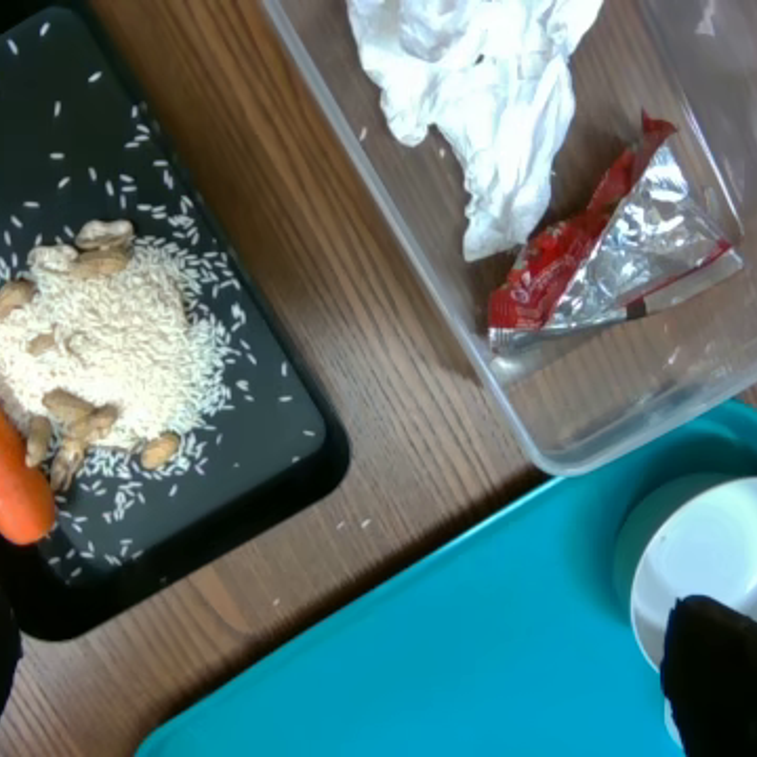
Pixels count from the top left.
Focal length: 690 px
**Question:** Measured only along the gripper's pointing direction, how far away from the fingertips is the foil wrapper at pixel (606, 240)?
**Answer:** In the pointing direction, the distance still to close between the jaws and the foil wrapper at pixel (606, 240) is 23.3 cm.

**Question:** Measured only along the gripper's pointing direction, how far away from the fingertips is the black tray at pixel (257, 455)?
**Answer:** In the pointing direction, the distance still to close between the jaws and the black tray at pixel (257, 455) is 23.3 cm.

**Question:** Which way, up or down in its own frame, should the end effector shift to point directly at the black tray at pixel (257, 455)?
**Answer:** In the gripper's own frame, the vertical direction toward the black tray at pixel (257, 455) is down.

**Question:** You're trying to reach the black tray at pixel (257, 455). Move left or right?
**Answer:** Measured against the claw, the black tray at pixel (257, 455) lies left.

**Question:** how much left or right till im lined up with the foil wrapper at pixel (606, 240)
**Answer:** Compared with the fingertips, the foil wrapper at pixel (606, 240) sits off to the side by 11.9 cm to the right.

